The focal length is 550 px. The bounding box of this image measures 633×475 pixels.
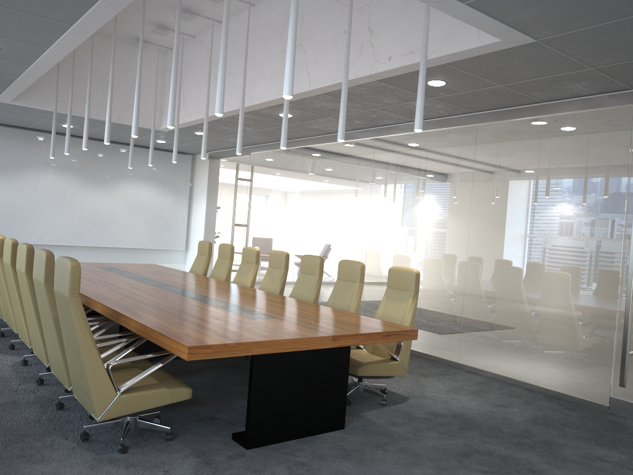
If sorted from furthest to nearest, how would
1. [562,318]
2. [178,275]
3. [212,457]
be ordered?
[178,275] > [562,318] > [212,457]

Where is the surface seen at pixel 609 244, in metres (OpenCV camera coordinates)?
(3.22, 0.08, 6.03)

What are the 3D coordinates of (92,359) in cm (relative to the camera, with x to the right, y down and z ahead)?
(-158, 86, 386)

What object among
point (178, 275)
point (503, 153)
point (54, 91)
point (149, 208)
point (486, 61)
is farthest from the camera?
point (149, 208)

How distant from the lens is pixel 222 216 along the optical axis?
13067 mm

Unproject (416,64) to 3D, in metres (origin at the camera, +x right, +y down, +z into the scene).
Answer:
(1.01, -1.75, 5.56)

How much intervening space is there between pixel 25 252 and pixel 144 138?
7.59 m

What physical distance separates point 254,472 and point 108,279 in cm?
419

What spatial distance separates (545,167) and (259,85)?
4.02 m

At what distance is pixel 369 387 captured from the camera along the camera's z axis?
574 centimetres

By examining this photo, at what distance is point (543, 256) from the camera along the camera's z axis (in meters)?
6.63

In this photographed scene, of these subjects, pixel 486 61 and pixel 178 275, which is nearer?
pixel 486 61

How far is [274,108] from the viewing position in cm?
816

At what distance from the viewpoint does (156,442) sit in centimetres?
426

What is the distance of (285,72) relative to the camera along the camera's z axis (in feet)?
12.3

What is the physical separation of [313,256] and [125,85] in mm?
5565

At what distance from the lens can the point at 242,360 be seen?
7.07 m

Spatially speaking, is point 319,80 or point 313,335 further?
point 319,80

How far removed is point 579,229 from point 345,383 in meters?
3.42

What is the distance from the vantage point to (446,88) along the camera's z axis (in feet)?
20.9

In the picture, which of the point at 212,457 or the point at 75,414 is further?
the point at 75,414

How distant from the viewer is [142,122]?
34.4 feet

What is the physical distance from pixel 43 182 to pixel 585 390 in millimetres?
11329
